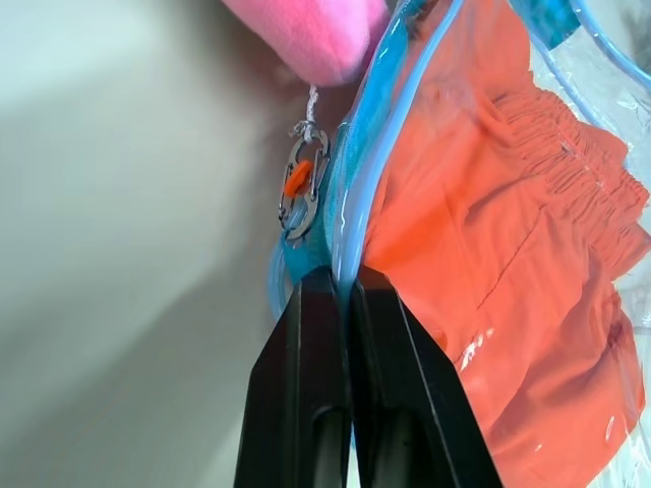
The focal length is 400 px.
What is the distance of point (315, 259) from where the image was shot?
0.320 ft

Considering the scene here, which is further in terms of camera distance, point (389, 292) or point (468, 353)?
point (468, 353)

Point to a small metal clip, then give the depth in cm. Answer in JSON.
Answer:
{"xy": [303, 185], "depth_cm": 10.6}

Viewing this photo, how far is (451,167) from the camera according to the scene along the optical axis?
0.14 m

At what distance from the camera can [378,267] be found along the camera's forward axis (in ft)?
0.36

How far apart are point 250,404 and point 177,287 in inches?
2.75

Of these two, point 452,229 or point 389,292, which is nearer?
point 389,292

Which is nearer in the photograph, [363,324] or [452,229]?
[363,324]

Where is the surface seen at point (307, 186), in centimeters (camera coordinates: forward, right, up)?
(10.5, -0.3, 1.5)

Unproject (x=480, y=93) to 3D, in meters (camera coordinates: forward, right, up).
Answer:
(0.162, 0.066, 0.061)

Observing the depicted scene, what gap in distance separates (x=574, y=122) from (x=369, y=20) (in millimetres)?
137

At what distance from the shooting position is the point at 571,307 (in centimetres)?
16.3

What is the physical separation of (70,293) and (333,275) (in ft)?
0.24

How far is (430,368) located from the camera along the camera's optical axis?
0.06 metres

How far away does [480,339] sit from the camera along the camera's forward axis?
0.12m

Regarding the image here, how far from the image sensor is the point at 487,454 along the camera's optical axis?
0.06 metres

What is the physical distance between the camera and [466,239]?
0.426 feet

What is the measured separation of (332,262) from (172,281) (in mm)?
59
